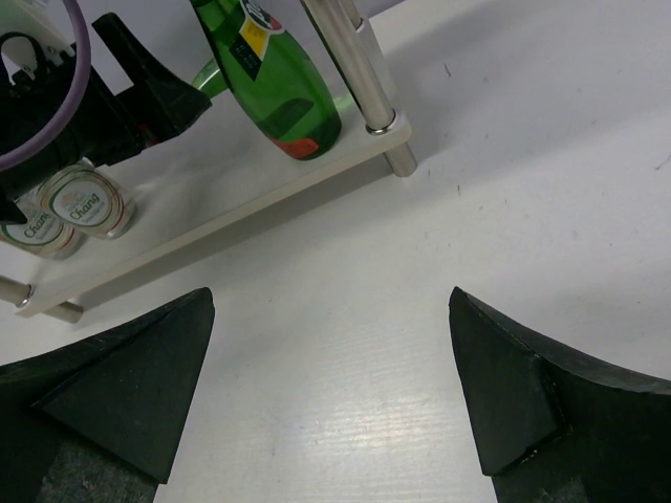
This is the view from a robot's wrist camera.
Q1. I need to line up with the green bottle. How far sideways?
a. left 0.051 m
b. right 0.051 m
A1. a. left 0.051 m

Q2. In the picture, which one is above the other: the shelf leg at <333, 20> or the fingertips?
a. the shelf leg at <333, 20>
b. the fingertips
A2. a. the shelf leg at <333, 20>

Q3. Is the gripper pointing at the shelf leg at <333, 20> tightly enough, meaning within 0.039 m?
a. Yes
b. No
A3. a. Yes

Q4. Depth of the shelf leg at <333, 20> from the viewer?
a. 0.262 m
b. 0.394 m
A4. a. 0.262 m

